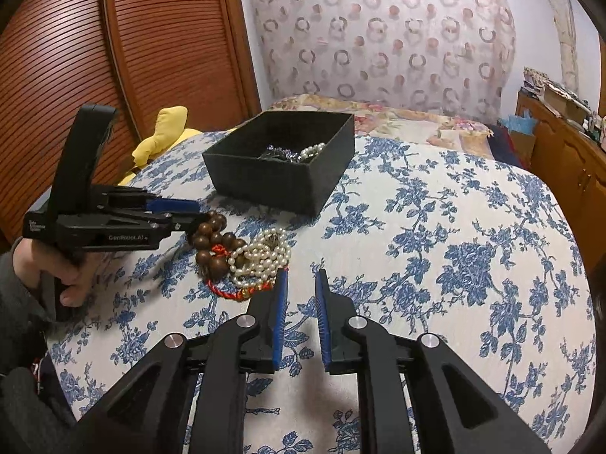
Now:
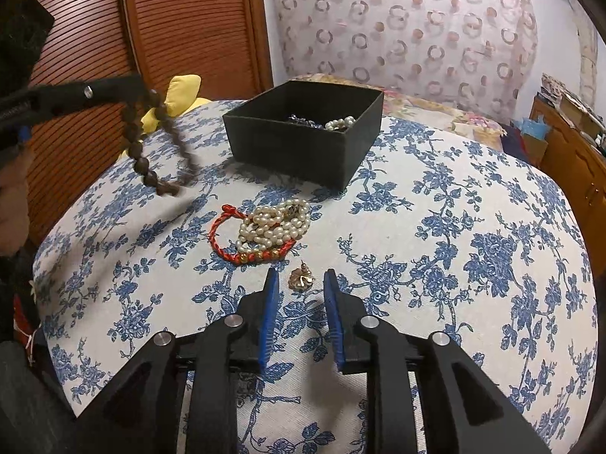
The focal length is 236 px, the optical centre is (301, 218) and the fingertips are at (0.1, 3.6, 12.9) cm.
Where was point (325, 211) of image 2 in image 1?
[299, 238]
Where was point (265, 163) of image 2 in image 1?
[244, 195]
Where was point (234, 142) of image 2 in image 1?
[214, 177]
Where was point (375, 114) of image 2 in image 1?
[346, 138]
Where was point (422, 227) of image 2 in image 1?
[393, 245]
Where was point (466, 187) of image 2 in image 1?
[440, 199]
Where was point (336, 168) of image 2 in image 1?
[307, 197]
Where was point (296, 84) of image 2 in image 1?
[271, 115]
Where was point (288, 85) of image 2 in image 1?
[264, 116]
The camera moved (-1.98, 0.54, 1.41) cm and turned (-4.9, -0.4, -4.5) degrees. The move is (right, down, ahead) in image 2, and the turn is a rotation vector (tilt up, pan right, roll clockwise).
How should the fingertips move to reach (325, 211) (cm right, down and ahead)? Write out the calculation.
In image 1: (299, 238)
Lens distortion: small
Corrected for the turn = (299, 238) rotated by (4.9, 0.4, 4.5) degrees = (300, 218)
Disparity in x = 300 - 325 = -25 px
Pixels from centre = 300 - 301 = -1 px
Depth = (focal length * move right - pixels from centre * move ahead) / disparity = (236 * (-1.98) - (-1) * 1.41) / (-25) = (-467.28 - (-1.41)) / (-25) = -465.87 / (-25) = 18.6 cm
Right of the camera = (x - centre x) * depth / focal length = (325 - 301) * 18.6 / 236 = 1.9 cm
Down from the camera = (y - centre y) * depth / focal length = (211 - 218) * 18.6 / 236 = -0.6 cm
From the fingertips = (right, down, depth) - fingertips = (1.9, -0.6, 18.6) - (0.1, 3.6, 12.9) = (1.8, -4.2, 5.7) cm
Between the fingers? no
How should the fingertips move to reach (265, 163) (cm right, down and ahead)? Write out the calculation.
In image 1: (244, 195)
Lens distortion: small
Corrected for the turn = (244, 195) rotated by (4.9, 0.4, 4.5) degrees = (248, 170)
Disparity in x = 248 - 265 = -17 px
Pixels from centre = 248 - 301 = -53 px
Depth = (focal length * move right - pixels from centre * move ahead) / disparity = (236 * (-1.98) - (-53) * 1.41) / (-17) = (-467.28 - (-74.73)) / (-17) = -392.55 / (-17) = 23.1 cm
Right of the camera ≈ -3.6 cm
Down from the camera ≈ -5.6 cm
From the fingertips = (right, down, depth) - fingertips = (-3.6, -5.6, 23.1) - (0.1, 3.6, 12.9) = (-3.7, -9.2, 10.2) cm
Between the fingers? no
